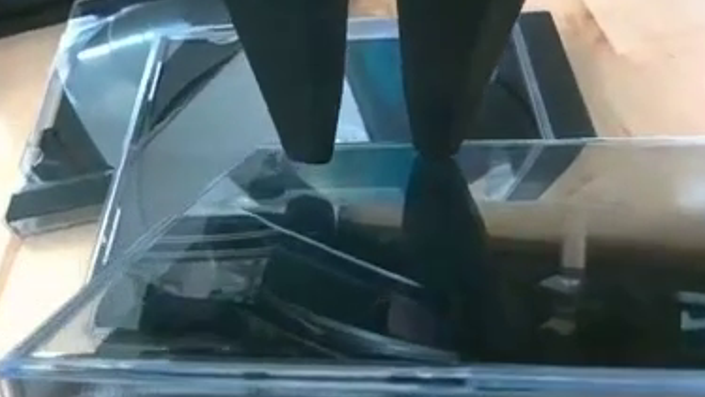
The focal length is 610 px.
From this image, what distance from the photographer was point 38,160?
22.9 cm

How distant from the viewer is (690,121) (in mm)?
193

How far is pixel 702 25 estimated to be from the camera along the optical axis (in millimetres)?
221

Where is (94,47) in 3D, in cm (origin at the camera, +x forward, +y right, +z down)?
(27.4, -11.8, -6.9)

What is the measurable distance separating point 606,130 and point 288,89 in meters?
0.119

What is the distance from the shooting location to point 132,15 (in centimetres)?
28.6

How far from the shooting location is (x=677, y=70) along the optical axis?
208mm

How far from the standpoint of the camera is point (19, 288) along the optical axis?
190mm

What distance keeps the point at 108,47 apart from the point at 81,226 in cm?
10.5

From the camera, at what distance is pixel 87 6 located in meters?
0.297

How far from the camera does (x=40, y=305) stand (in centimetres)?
18.4

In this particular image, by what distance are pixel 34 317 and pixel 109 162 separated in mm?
64

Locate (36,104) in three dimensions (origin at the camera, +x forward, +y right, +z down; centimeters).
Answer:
(25.8, -13.8, -4.1)

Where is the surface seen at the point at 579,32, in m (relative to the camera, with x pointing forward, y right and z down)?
(0.229, 0.081, -0.059)

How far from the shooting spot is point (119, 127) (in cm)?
23.2
